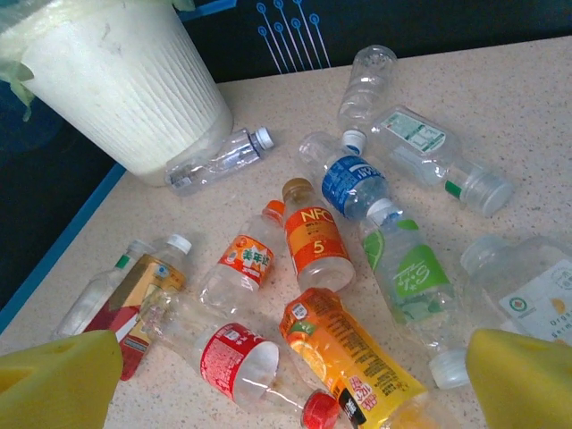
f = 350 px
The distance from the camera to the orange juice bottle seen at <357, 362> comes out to 27 centimetres.
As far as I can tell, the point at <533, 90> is 42 centimetres from the camera.
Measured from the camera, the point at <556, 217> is 33 centimetres away.
